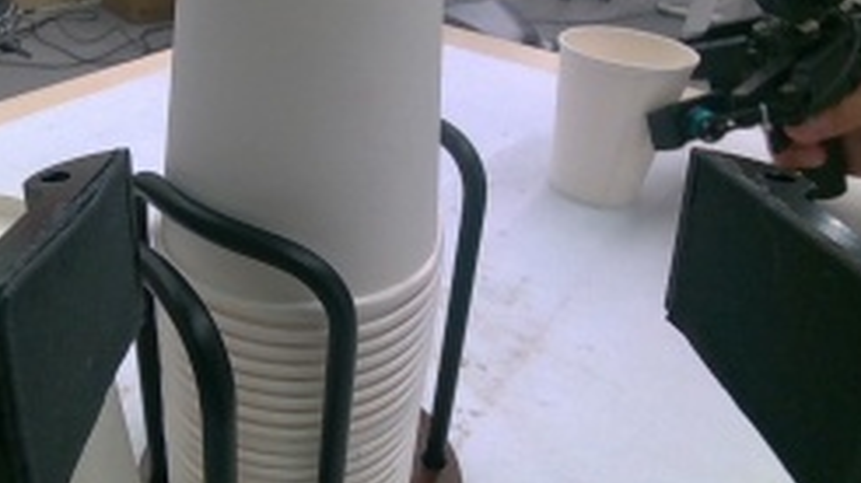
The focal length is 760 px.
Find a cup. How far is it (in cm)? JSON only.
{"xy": [624, 68], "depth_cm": 40.0}
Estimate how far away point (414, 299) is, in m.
0.183
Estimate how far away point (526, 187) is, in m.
0.468
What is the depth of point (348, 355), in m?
0.159
